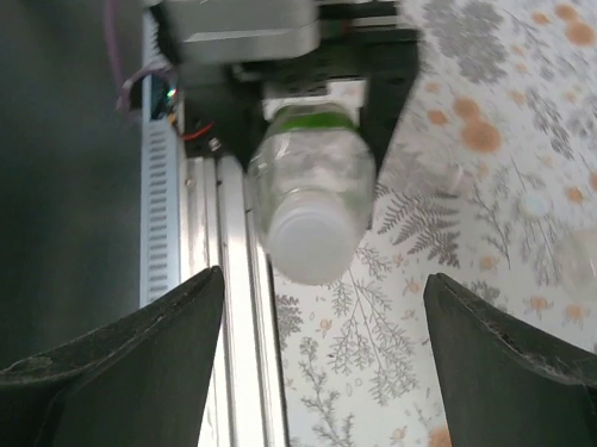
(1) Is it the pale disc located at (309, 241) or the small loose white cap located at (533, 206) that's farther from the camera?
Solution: small loose white cap
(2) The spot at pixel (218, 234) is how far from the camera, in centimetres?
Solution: 50.1
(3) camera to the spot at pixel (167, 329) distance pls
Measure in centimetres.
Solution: 10.0
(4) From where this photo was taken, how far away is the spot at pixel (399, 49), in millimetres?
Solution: 183
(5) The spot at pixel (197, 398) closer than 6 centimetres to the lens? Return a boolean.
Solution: False
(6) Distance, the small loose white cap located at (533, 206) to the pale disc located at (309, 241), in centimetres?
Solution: 40.9
